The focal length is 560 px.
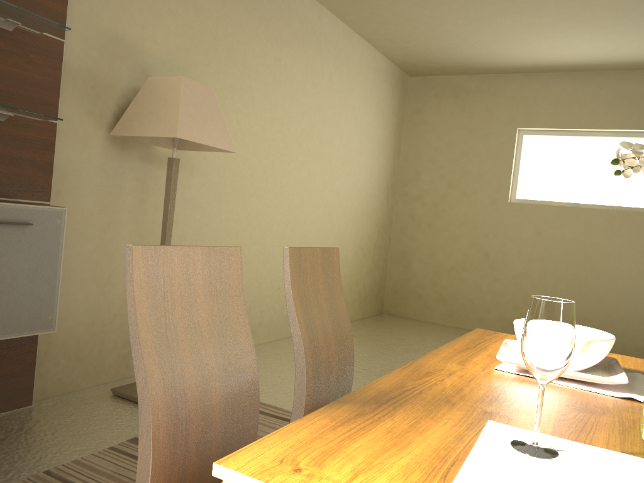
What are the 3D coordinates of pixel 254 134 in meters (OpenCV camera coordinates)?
(-0.52, -0.83, 4.30)

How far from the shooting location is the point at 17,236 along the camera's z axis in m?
2.32

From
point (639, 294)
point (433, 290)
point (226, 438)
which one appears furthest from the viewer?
point (433, 290)

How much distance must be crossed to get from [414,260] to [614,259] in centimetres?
219

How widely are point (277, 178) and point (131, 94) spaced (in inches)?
63.7

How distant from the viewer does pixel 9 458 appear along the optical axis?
2.27 meters

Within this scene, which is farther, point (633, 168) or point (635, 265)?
point (635, 265)

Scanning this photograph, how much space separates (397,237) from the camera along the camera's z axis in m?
6.99

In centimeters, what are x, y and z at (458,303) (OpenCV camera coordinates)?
(162, 74, 662)

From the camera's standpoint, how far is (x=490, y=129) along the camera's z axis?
6472 mm

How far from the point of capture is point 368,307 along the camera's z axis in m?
6.64

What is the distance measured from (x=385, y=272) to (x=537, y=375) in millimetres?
6177

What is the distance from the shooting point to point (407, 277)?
6920 millimetres

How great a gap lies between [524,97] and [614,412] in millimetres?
5812

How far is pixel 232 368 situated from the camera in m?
1.28

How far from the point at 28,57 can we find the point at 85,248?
1.01m

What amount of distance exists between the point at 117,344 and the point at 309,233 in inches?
89.4

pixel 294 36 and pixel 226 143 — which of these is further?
pixel 294 36

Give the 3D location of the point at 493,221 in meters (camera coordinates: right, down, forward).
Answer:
(1.98, -0.24, 6.44)

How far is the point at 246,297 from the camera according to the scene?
4.45m

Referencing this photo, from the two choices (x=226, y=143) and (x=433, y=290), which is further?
(x=433, y=290)

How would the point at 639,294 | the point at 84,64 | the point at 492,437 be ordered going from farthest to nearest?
the point at 639,294 > the point at 84,64 > the point at 492,437

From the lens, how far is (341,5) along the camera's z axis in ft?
16.1
